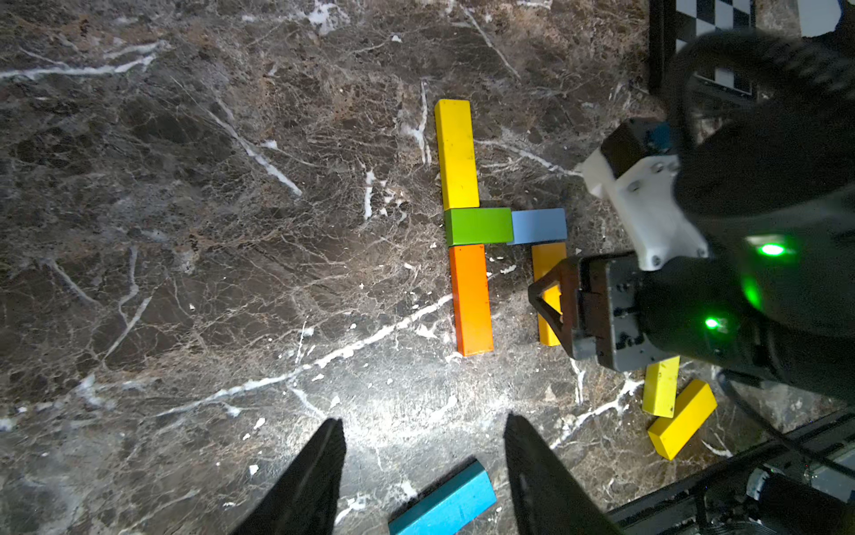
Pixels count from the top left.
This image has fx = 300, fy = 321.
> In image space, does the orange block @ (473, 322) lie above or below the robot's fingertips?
above
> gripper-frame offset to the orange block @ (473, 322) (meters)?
0.046 meters to the right, 0.074 meters down, 0.148 meters forward
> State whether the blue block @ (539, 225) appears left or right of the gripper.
right
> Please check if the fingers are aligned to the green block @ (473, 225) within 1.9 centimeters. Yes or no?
no
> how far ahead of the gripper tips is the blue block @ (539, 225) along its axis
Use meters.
0.205 meters
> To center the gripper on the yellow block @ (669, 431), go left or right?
right
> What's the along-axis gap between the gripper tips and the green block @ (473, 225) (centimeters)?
18.6 centimeters
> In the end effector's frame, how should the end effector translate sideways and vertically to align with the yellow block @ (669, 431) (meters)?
0.266 meters to the right, 0.210 meters down
